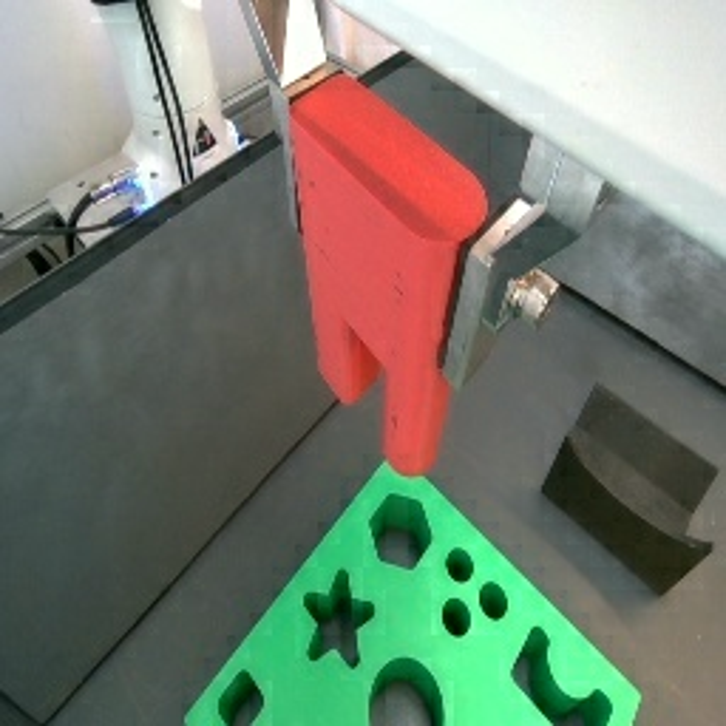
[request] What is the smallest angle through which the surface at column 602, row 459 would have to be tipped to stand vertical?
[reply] 89 degrees
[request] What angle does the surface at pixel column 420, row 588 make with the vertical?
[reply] 89 degrees
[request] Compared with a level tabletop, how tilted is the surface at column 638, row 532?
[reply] 89 degrees
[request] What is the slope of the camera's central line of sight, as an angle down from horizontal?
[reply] 48 degrees
